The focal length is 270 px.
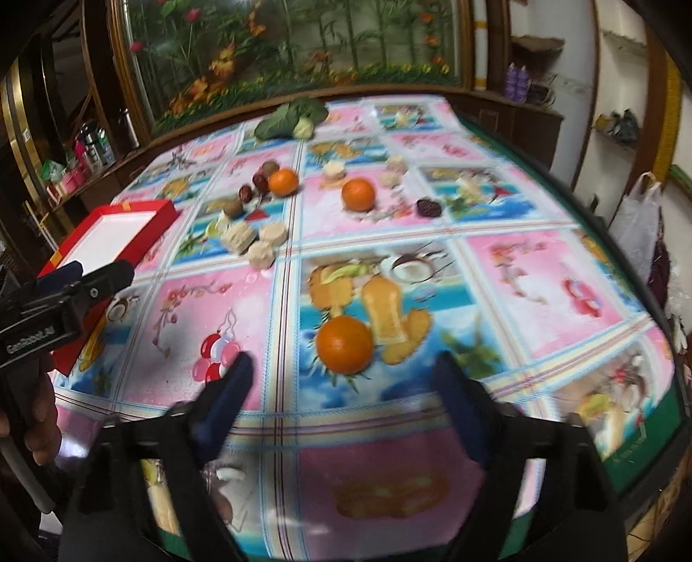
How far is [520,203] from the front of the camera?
24.0 centimetres

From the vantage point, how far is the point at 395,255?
0.662ft

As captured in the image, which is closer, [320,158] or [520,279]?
[520,279]

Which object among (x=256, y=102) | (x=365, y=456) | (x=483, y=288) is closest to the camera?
(x=365, y=456)

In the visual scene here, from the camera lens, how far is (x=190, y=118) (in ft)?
3.251

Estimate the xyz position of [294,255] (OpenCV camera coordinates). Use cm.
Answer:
(-3.9, -2.4, 21.4)

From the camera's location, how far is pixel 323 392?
134mm

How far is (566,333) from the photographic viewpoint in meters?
0.132

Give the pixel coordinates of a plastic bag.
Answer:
(640, 216)

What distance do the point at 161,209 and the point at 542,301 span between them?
395mm

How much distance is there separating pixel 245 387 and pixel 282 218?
19.1 centimetres

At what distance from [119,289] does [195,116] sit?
1.372 m

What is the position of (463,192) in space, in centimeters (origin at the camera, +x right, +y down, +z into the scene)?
(13.1, -10.0, 25.7)

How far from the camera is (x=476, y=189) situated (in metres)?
0.261

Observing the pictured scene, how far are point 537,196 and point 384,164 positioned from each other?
202 millimetres

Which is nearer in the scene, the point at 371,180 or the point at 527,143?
the point at 371,180

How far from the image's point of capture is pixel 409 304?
169 mm

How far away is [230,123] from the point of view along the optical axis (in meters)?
1.031
